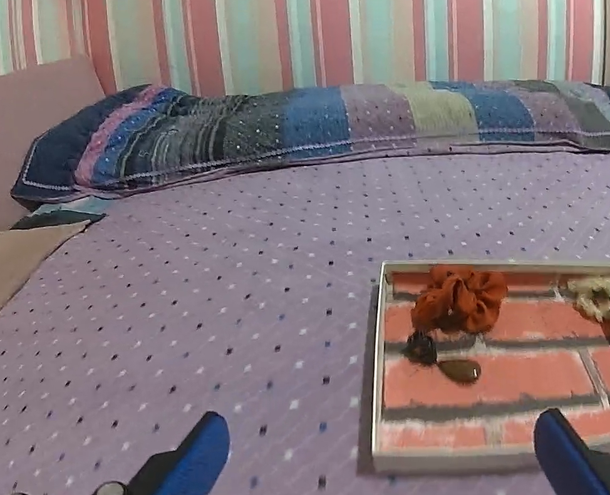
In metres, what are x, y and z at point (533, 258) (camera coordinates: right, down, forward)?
(0.301, 0.008, 0.448)

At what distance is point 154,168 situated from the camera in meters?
1.008

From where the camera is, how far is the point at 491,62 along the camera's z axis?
1.336m

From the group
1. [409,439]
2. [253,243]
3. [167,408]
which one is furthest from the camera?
[253,243]

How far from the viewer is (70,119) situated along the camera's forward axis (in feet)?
3.989

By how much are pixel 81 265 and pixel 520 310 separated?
74.7 cm

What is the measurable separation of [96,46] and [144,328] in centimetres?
166.7

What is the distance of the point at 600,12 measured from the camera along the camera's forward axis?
3.591ft

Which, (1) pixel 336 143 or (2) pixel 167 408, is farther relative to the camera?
(1) pixel 336 143

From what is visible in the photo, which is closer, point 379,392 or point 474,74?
point 379,392

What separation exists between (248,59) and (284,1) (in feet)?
0.931

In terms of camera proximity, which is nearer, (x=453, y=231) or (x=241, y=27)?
(x=453, y=231)

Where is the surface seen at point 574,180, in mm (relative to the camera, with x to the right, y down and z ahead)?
(580, -170, 693)

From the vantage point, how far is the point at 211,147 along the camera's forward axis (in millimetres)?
988

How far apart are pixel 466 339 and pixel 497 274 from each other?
0.079 metres

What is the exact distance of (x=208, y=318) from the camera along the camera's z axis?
457 millimetres

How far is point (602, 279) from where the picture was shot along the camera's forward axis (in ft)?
1.132

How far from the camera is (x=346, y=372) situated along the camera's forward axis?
0.340 m

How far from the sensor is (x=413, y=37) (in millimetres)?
1347

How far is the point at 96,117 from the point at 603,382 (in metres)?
1.533

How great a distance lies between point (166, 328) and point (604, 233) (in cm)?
65.7

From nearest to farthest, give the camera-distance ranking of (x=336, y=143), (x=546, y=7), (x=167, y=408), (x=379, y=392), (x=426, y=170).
(x=379, y=392) → (x=167, y=408) → (x=426, y=170) → (x=336, y=143) → (x=546, y=7)

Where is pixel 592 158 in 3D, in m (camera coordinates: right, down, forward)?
(0.735, -0.268, 0.796)
